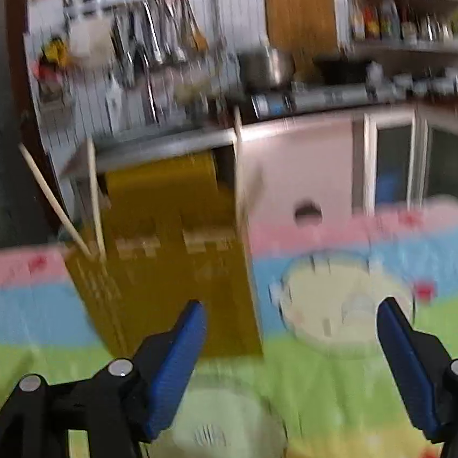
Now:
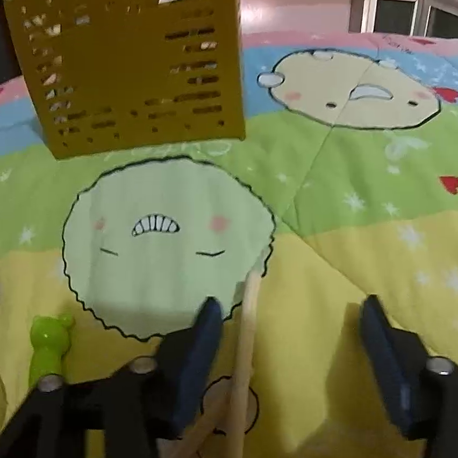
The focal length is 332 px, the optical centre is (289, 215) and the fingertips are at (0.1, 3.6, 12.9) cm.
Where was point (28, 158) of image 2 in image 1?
[93, 356]
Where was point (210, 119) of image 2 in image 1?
[235, 341]
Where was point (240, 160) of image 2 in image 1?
[261, 383]
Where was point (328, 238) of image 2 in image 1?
[320, 443]
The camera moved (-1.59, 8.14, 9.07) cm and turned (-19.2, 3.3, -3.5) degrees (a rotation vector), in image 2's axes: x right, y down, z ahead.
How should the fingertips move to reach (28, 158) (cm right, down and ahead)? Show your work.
Match in image 1: (93, 356)
Lens distortion: too large to triangulate
Depth: about 19.7 cm
Right of the camera: about -20.4 cm
Down from the camera: about -4.4 cm
Offset = (right, down, depth) - fingertips = (-20.4, -4.4, 19.7) - (0.1, 3.6, 12.9) = (-20.5, -8.0, 6.8) cm
Between the fingers? no
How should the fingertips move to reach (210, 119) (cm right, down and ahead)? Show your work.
Match in image 1: (235, 341)
Lens distortion: too large to triangulate
Depth: about 20.1 cm
Right of the camera: about -5.0 cm
Down from the camera: about -6.1 cm
Offset = (right, down, depth) - fingertips = (-5.0, -6.1, 20.1) - (0.1, 3.6, 12.9) = (-5.1, -9.7, 7.2) cm
Between the fingers? no
